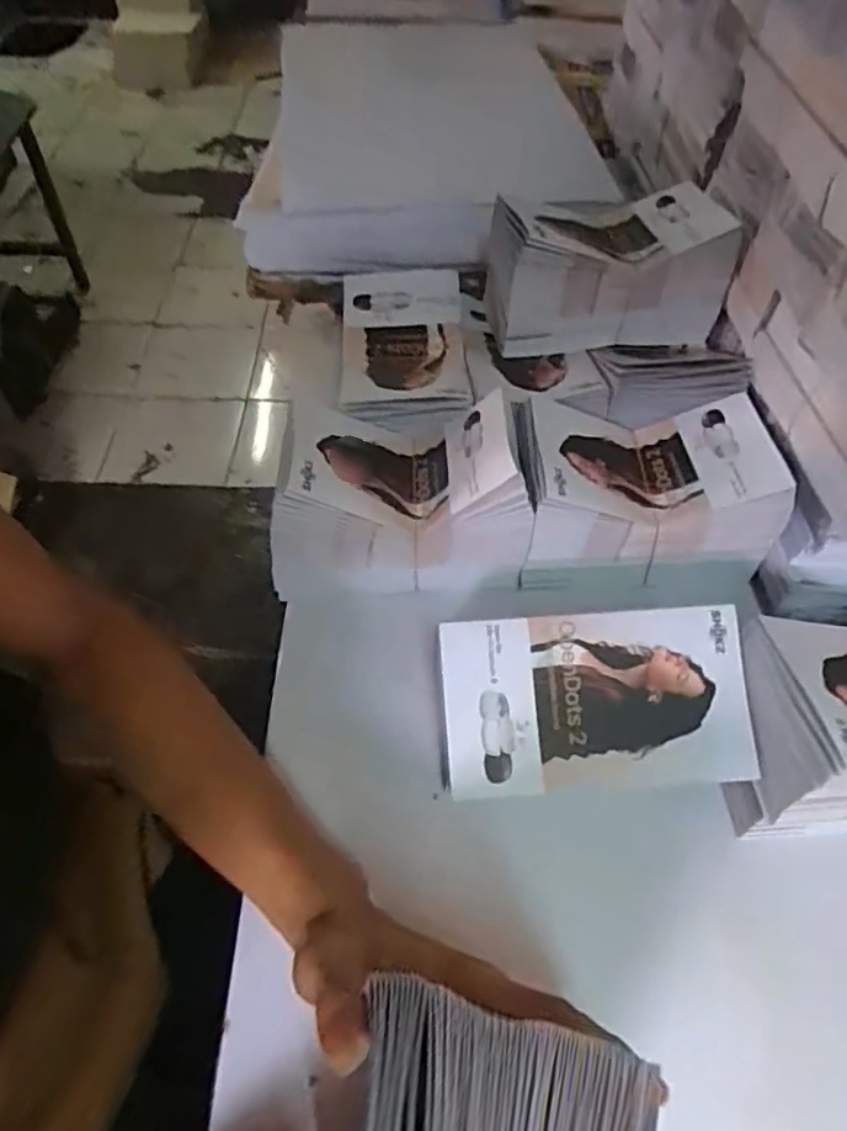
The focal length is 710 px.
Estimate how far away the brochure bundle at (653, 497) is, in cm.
51.2
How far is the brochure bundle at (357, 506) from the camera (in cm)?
50.0
